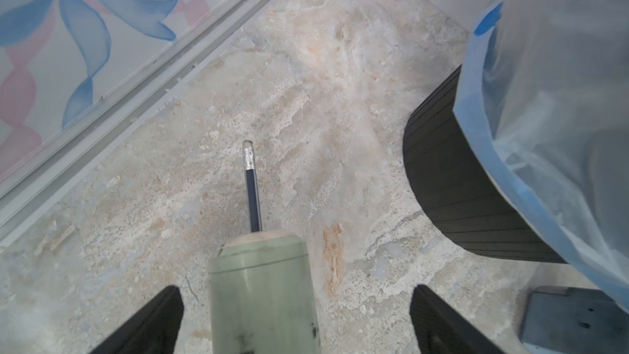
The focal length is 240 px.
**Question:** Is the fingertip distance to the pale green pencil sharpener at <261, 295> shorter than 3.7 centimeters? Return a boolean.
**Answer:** True

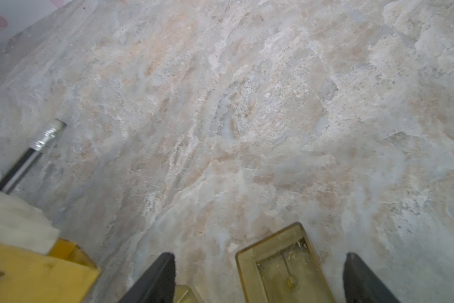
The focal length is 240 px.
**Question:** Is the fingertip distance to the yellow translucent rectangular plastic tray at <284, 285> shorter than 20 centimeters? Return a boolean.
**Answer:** True

